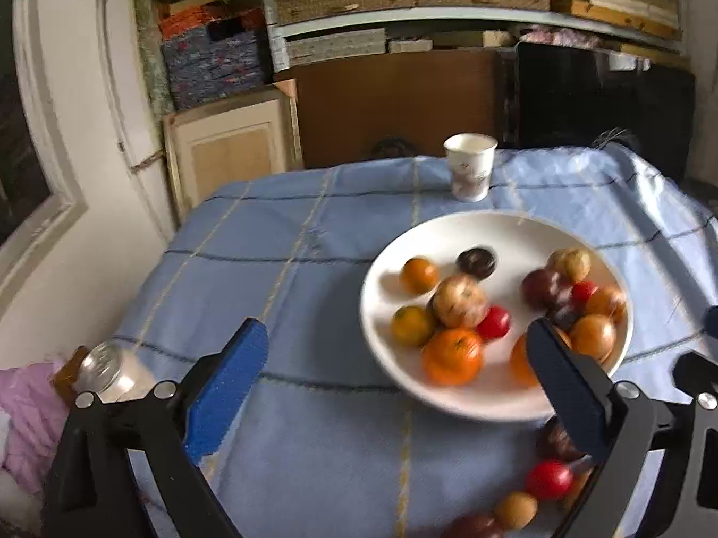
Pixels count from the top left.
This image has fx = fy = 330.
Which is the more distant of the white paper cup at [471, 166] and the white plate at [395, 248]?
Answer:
The white paper cup.
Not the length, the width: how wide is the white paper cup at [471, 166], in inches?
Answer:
2.5 in.
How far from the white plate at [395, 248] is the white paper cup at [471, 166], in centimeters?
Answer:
17.7 cm.
